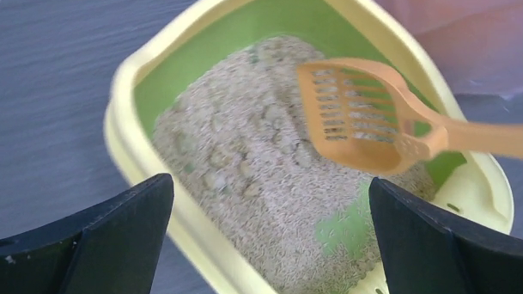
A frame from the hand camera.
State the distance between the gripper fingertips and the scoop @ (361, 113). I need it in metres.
0.174m
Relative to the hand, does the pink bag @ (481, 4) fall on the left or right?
right
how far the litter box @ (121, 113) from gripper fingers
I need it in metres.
0.139m
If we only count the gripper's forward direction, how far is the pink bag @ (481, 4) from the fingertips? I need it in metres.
0.195m
